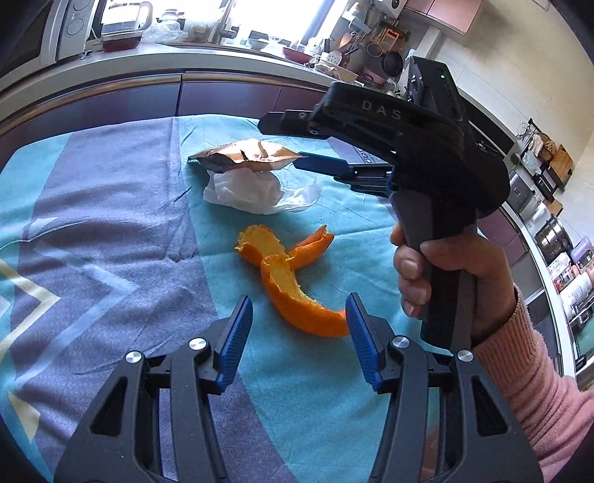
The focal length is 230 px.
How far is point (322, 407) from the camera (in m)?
0.117
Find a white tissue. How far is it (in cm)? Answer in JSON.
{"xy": [258, 193], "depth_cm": 18.1}
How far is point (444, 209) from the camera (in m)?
0.120
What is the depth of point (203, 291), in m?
0.139
